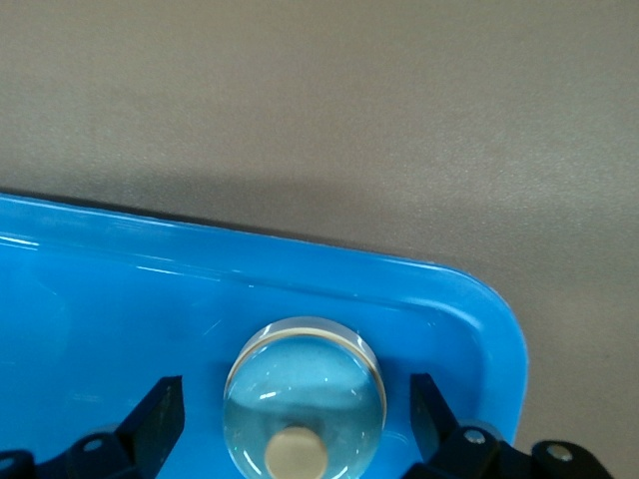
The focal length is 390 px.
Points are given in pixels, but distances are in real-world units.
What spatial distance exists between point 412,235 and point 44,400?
0.177m

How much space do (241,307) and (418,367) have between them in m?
0.077

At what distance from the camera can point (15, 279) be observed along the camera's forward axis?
0.165m

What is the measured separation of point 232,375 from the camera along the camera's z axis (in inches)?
5.73

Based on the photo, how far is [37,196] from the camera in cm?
16.3

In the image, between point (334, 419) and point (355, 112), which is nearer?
point (334, 419)

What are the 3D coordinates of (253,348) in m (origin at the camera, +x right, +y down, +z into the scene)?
(-0.026, 0.041, 0.146)

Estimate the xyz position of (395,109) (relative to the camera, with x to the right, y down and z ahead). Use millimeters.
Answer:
(29, -51, 150)

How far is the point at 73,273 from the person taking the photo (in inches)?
6.43

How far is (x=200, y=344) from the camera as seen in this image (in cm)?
16.3

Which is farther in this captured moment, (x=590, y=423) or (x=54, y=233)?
(x=590, y=423)

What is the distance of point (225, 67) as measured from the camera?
0.498 ft

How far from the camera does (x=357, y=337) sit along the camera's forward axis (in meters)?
0.154

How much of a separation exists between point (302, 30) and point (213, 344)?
13.2 centimetres

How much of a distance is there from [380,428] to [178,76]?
15.6cm

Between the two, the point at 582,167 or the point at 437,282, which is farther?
the point at 582,167

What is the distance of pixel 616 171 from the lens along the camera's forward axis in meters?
0.147

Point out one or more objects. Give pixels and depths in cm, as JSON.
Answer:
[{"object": "bell", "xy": [299, 425], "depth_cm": 12.4}]
